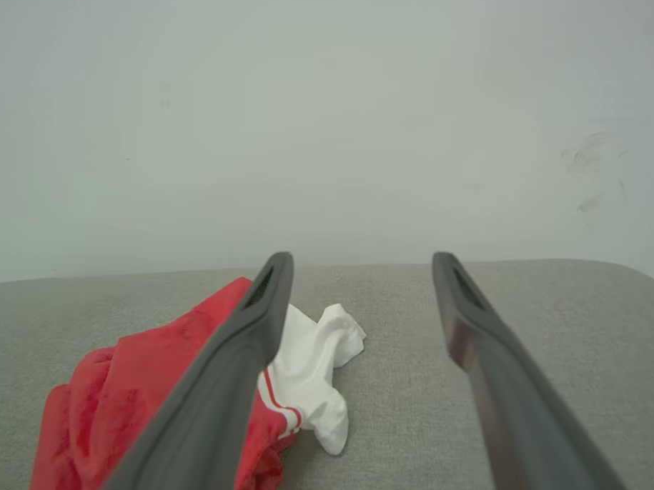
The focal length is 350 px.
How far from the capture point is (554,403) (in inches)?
2.33

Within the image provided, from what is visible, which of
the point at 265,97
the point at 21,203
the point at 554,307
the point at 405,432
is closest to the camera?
the point at 405,432

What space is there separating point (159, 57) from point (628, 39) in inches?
29.93

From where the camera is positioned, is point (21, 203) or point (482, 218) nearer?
point (482, 218)

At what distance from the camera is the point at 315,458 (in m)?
0.234

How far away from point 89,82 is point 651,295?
916 millimetres

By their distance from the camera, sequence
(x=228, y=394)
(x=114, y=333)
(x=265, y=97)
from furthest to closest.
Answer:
(x=265, y=97) → (x=114, y=333) → (x=228, y=394)

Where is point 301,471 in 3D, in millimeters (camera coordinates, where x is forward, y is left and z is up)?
(228, 16, -148)

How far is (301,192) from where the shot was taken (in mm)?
657

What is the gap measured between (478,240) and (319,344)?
459 mm

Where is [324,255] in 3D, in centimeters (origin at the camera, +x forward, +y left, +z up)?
(70.1, 0.4, -2.1)

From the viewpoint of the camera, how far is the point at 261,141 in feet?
2.076

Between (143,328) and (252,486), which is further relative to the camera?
(143,328)

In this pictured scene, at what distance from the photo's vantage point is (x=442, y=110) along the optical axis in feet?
1.844

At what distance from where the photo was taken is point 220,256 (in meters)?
0.740

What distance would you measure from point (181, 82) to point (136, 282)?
348 millimetres

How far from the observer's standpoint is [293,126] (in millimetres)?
613

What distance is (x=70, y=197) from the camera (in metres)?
0.747

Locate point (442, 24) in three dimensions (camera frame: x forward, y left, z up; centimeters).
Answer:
(51.5, -17.8, 34.1)

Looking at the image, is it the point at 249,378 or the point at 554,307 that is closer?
the point at 249,378

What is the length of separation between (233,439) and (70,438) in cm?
19.5

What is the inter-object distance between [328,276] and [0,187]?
76.7cm

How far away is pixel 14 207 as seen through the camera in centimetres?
78.1
